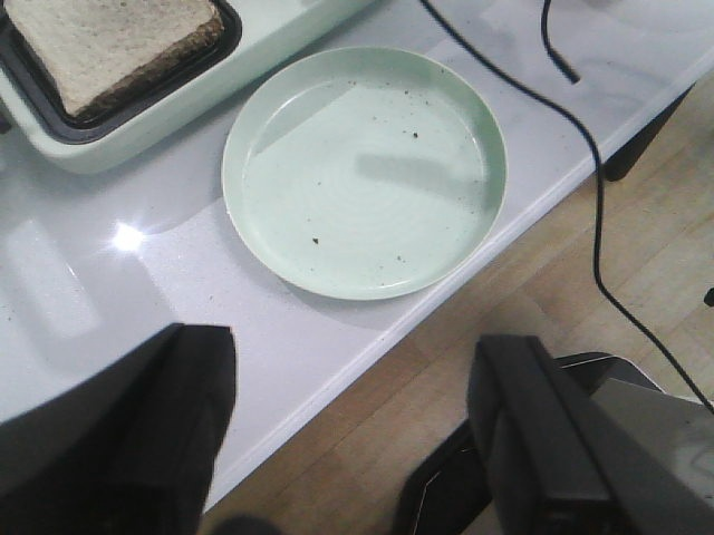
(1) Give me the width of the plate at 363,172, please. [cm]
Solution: ~18.3 centimetres
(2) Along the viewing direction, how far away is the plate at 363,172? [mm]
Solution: ~371 millimetres
